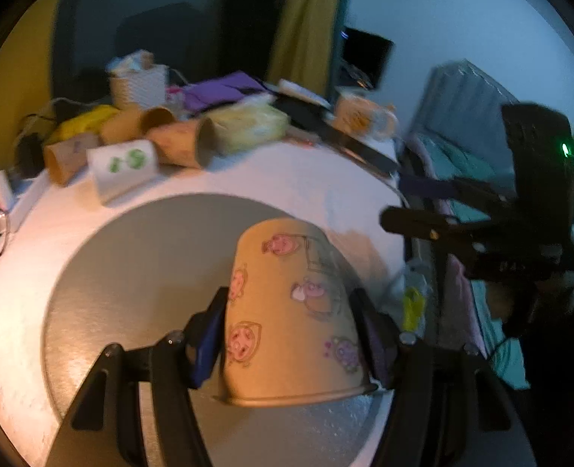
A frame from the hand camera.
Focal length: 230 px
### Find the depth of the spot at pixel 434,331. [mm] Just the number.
641

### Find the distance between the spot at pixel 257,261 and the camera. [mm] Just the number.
99

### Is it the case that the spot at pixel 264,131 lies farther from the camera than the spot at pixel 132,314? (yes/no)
yes

